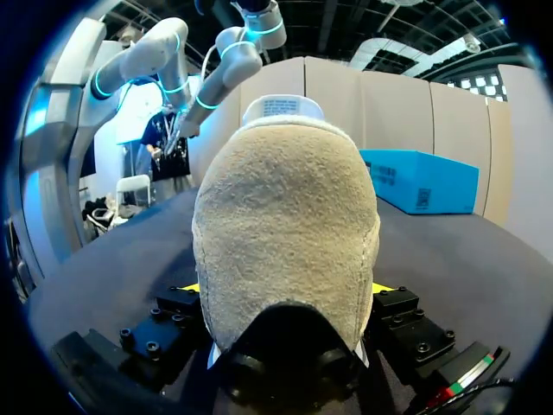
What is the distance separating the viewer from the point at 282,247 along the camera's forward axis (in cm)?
5.7

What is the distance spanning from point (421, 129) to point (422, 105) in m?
0.28

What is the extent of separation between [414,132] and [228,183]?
2088 mm

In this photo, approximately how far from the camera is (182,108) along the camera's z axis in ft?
1.61

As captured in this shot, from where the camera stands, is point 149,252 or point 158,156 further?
point 158,156

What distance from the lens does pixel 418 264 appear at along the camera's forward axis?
17.0 centimetres

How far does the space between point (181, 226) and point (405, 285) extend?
33.5 cm

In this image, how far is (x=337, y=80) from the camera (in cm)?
139.6

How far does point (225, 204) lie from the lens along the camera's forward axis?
6.0 cm

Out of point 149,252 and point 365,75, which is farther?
point 365,75

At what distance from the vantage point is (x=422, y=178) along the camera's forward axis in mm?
314

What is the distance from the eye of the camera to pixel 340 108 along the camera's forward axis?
1.49m

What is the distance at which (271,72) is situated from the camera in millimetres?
1414

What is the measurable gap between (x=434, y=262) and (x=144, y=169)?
2.29m

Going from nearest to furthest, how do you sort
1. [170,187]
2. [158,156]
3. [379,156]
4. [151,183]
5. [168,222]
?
[168,222] < [379,156] < [158,156] < [170,187] < [151,183]

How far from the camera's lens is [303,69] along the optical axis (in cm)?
130.8

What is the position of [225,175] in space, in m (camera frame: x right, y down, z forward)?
(-0.022, -0.013, 0.060)

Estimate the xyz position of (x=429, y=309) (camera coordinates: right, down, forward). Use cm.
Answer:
(12.3, 8.4, 10.5)

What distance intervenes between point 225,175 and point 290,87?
1.77 metres

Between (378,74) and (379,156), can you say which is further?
(378,74)

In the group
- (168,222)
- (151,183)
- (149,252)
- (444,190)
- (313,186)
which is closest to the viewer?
(313,186)

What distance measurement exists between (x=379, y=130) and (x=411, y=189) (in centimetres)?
161.9

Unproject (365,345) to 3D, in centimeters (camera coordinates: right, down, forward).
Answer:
(3.9, 6.8, 6.8)
